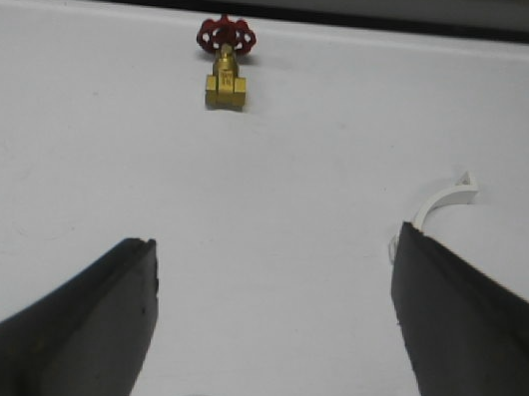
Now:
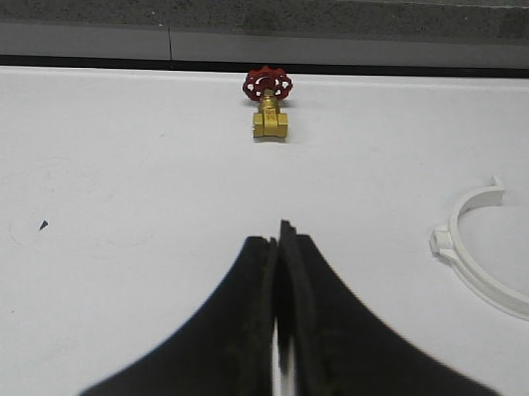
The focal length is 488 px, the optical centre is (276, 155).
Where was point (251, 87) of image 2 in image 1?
[206, 38]
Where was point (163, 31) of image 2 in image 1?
out of view
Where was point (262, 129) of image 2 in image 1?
[214, 95]
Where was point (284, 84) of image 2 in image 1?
[247, 38]
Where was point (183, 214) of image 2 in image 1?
[112, 201]
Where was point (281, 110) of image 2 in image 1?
[241, 70]
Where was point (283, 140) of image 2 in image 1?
[240, 108]
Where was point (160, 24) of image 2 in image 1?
out of view
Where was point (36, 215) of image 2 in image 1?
out of view
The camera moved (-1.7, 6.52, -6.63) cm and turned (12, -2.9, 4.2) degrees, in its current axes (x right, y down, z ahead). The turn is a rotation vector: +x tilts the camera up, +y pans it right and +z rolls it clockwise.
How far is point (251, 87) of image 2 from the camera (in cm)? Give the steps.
In image 1: (206, 38)
Lens distortion: small
Corrected for the turn = (206, 38) rotated by (-12, 2.9, -4.2) degrees = (228, 147)
Shift in y = 147 - 87 = 60 px
Pixels from centre = 147 - 155 = -8 px
Depth = (focal length * move down - pixels from centre * move ahead) / shift = (488 * 6.52 - (-8) * (-6.63)) / 60 = (3181.76 - 53.04) / 60 = 3128.72 / 60 = 52.1 cm
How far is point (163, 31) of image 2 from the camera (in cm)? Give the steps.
In image 1: out of view, so can't triangulate
Depth by eye ≈ 54.4 cm
